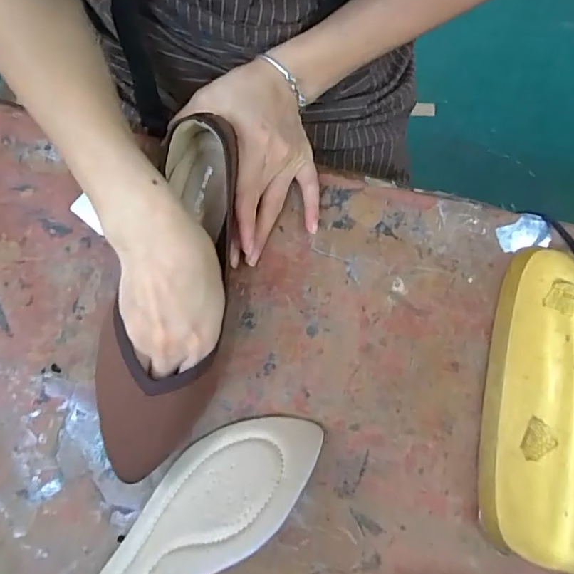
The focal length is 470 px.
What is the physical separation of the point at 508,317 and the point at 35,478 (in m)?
0.361

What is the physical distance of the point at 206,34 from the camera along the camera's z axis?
34.7 cm

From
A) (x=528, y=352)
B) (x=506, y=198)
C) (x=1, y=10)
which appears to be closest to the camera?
(x=1, y=10)

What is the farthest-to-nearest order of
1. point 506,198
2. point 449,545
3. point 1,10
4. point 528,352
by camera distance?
point 506,198 → point 449,545 → point 528,352 → point 1,10

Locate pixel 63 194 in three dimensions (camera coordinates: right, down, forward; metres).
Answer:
(-0.178, -0.075, 0.360)

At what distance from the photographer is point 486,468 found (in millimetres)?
344

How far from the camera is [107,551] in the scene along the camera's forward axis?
33.7 centimetres

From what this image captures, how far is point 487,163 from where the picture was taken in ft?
3.699

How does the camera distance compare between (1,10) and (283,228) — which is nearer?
(1,10)

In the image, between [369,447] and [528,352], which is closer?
[528,352]

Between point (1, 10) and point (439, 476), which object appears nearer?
point (1, 10)

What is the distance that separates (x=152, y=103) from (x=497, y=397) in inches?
13.56

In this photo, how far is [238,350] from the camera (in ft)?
1.170

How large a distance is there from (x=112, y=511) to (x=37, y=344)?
131 millimetres

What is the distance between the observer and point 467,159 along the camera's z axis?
1.131 metres

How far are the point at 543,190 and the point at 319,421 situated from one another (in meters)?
1.006

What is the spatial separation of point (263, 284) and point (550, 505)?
22.6 centimetres

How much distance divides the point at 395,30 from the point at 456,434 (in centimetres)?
30.7

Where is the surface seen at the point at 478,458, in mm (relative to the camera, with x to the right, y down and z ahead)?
(137, 121, 352)

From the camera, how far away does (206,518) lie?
1.032 ft

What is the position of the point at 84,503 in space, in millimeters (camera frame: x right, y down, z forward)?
(-144, 151, 342)

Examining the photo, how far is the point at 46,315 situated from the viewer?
0.352m

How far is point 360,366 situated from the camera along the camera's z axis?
0.361 meters
